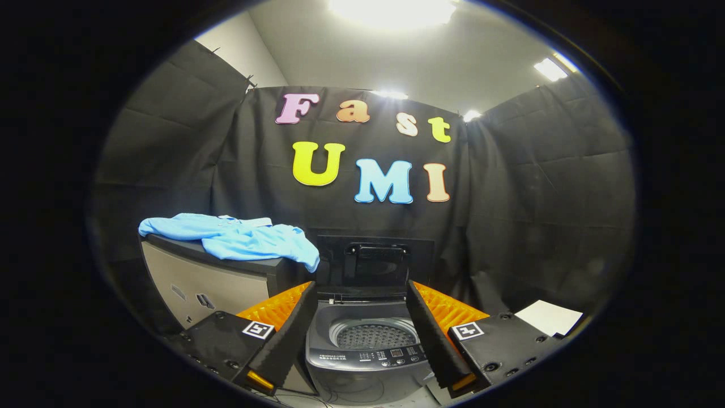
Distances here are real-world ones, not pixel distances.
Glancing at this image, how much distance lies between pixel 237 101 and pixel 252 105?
141mm

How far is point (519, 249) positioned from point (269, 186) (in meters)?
1.458

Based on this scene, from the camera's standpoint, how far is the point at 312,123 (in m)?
1.039

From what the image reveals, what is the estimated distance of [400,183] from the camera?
1.089 m

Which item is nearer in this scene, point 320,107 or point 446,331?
point 446,331

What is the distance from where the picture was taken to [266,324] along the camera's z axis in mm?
66

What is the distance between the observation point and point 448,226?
3.752ft

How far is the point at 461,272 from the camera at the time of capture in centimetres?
108.9

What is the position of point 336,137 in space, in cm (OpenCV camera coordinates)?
(-19.4, -53.3, 106.3)

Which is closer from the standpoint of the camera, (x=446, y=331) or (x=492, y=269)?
(x=446, y=331)

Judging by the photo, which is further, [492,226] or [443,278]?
[443,278]

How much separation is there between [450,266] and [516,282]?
1.611 ft

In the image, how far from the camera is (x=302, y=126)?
1023 millimetres

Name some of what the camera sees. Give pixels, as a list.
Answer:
- perforated drum [374, 335]
- light blue shirt [238, 238]
- white sheet [548, 316]
- low dark-topped cabinet [209, 283]

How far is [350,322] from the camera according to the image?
406 millimetres

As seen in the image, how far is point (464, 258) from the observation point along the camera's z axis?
1.083 m

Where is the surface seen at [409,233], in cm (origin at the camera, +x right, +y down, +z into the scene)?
(25.1, 14.7, 108.6)

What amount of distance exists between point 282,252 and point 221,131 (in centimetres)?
110.2
